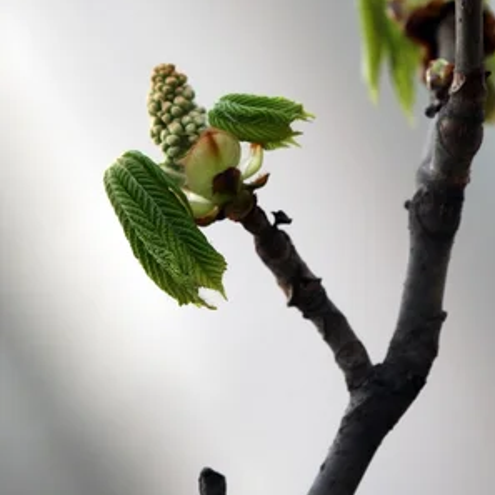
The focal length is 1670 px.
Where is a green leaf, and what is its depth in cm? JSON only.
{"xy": [162, 230], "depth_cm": 43.6}
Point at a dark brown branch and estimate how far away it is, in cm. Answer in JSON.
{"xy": [309, 295], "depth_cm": 47.4}
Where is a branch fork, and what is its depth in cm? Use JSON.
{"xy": [414, 305], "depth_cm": 48.5}
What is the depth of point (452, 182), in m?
0.483
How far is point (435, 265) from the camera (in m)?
0.491
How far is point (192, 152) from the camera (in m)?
0.449
